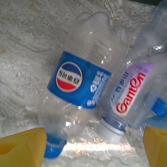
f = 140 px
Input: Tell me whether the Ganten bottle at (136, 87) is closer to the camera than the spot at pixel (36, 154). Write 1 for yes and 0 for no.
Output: 0
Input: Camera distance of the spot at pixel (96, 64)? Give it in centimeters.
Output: approx. 13 cm
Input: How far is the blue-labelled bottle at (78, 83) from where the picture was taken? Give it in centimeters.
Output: approx. 12 cm
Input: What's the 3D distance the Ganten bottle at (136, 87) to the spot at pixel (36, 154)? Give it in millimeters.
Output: approx. 106 mm
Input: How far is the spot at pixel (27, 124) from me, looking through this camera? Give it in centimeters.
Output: approx. 18 cm
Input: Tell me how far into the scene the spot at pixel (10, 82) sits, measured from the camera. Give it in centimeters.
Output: approx. 17 cm
